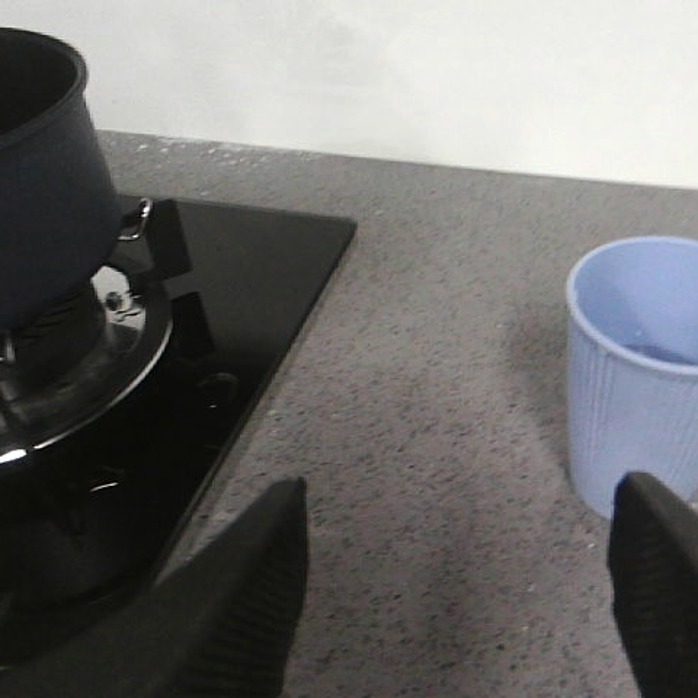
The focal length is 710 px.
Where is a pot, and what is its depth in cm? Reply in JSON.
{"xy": [58, 214], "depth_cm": 30.9}
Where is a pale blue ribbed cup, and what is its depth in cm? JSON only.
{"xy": [679, 327], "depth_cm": 29.8}
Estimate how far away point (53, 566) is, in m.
0.30
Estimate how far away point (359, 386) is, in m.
0.38
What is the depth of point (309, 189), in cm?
53.5
